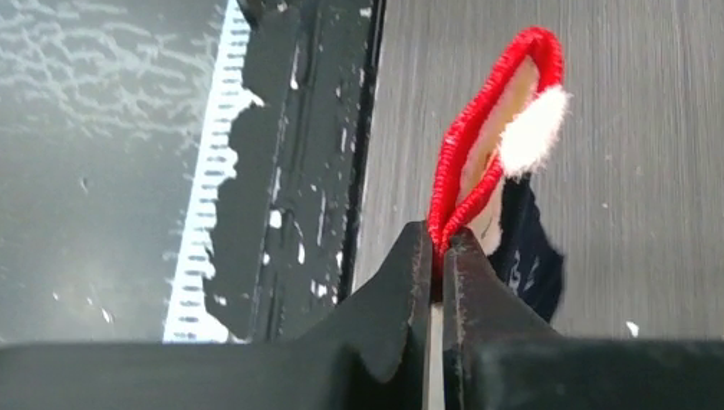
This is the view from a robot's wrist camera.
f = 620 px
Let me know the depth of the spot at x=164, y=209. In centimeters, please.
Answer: 50.5 cm
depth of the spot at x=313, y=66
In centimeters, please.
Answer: 49.9 cm
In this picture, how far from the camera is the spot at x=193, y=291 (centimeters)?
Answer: 48.1 cm
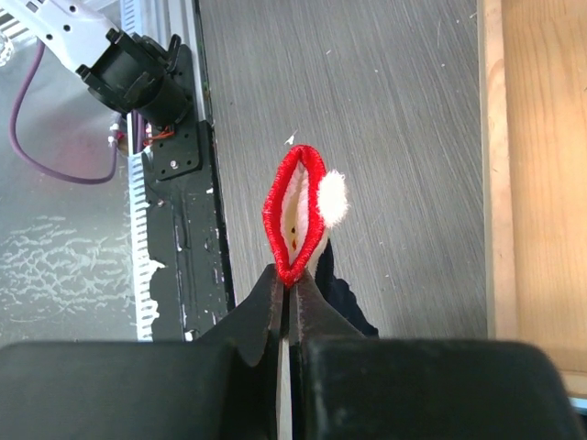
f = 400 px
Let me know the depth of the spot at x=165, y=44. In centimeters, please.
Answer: 59.0 cm
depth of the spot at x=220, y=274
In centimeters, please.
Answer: 46.7 cm
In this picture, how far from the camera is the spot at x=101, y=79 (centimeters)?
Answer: 41.4 cm
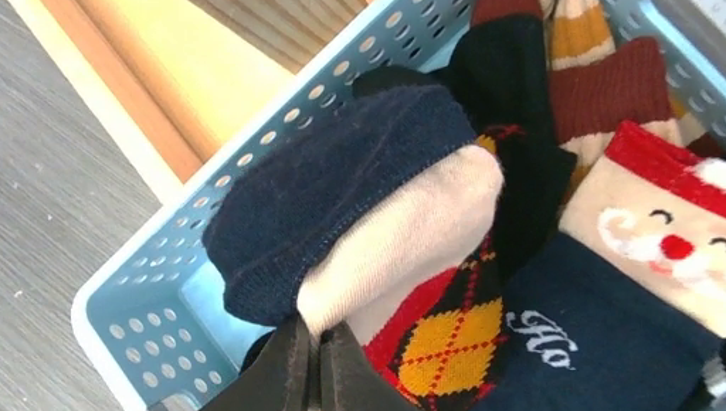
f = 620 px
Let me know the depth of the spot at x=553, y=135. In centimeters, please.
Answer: 26.3 cm
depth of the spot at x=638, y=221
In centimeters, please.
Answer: 24.2 cm
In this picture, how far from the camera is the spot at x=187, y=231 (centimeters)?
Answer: 30.2 cm
